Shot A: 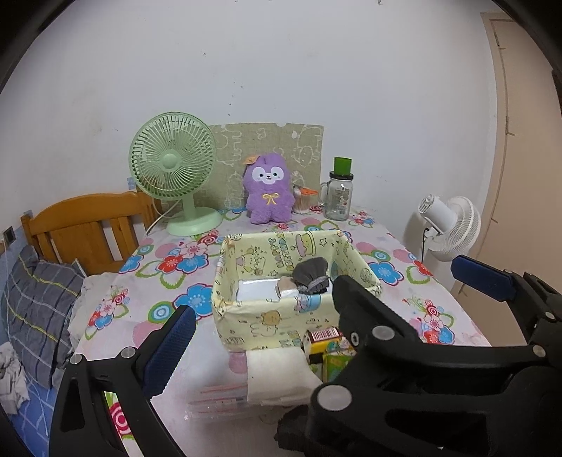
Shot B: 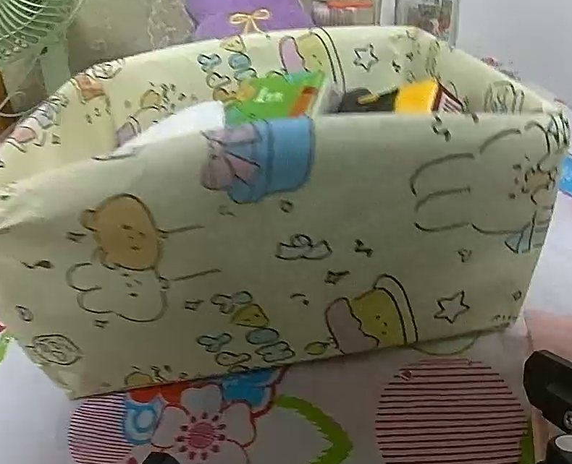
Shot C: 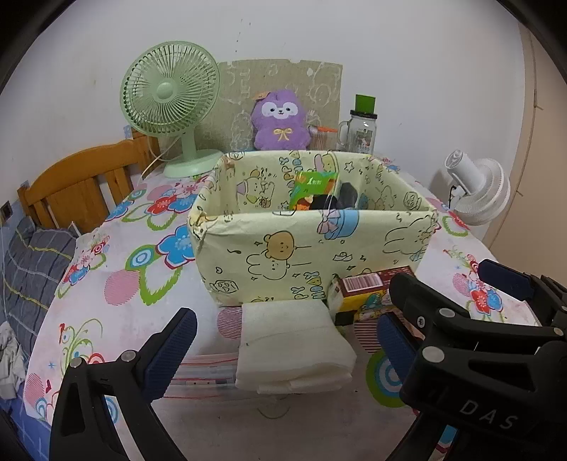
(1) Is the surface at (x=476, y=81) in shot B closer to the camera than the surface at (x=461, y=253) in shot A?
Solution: Yes.
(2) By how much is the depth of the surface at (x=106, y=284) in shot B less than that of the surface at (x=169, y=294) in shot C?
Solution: 0.079 metres.
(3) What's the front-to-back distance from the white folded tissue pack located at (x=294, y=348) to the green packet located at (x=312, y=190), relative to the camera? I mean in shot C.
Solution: 0.105 metres.
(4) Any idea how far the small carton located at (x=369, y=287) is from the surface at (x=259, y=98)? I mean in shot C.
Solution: 0.548 metres.
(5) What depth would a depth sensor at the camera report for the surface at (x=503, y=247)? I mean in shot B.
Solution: 0.140 metres.
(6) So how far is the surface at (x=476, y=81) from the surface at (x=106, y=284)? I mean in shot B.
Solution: 0.155 metres.
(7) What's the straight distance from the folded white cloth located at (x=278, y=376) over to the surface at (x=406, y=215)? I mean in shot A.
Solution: 0.891 metres.
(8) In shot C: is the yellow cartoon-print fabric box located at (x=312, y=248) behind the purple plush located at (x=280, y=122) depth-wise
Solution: No.
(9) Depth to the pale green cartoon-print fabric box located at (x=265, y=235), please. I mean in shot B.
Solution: 0.125 metres.
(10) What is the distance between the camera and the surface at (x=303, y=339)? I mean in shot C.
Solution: 0.132 metres.
